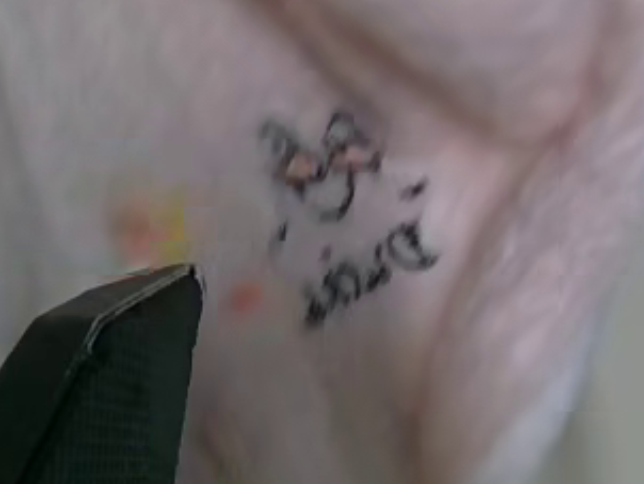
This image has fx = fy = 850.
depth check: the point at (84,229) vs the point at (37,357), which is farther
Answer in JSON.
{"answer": "point at (84,229)"}
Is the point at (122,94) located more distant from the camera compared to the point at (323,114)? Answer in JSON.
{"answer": false}
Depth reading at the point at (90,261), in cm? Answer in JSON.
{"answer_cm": 12.1}
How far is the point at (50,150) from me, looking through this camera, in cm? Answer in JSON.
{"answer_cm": 12.0}
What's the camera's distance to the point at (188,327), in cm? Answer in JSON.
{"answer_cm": 9.8}
